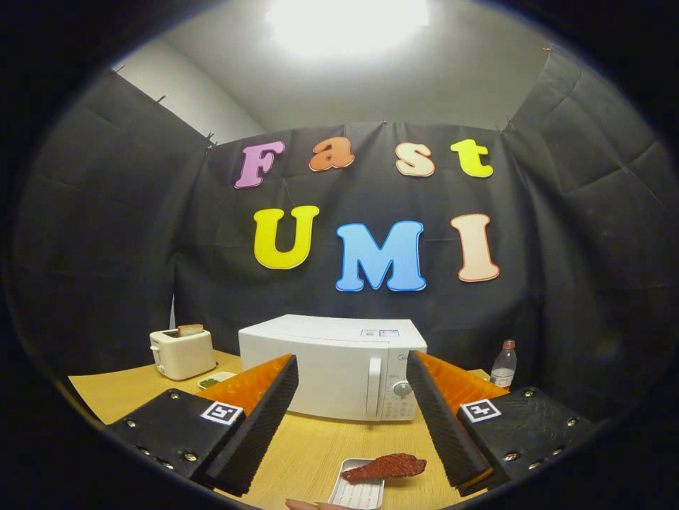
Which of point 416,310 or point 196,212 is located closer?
point 416,310

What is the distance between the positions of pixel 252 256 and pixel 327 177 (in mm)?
534

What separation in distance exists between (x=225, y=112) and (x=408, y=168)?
7.364 feet

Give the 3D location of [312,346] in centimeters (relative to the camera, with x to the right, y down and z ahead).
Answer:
(-5.4, 19.8, 40.6)

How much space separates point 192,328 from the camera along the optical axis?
60.1 centimetres

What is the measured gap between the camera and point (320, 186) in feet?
3.336

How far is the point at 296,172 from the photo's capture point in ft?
3.521

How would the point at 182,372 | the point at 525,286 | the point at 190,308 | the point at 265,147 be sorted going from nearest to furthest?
the point at 182,372 < the point at 525,286 < the point at 190,308 < the point at 265,147

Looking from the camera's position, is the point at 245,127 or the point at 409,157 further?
the point at 245,127

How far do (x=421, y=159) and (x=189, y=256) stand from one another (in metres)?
1.251

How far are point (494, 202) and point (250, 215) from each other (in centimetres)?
109.5

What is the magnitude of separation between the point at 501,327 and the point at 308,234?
2.809ft

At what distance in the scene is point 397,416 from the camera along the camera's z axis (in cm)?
35.0

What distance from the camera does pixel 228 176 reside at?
1.127 m

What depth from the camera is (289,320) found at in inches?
24.34

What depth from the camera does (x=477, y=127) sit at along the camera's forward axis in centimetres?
95.8

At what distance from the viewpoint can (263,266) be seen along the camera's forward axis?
958 millimetres

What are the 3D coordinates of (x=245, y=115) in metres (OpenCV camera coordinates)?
(-1.176, -1.951, 2.150)

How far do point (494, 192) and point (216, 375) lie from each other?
1.308 m

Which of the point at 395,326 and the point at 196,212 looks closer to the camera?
the point at 395,326

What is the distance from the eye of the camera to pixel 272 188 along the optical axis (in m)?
1.071

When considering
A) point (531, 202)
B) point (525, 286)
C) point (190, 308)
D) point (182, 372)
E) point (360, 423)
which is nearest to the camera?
point (360, 423)

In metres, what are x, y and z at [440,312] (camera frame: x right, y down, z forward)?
(0.349, 0.227, 0.723)
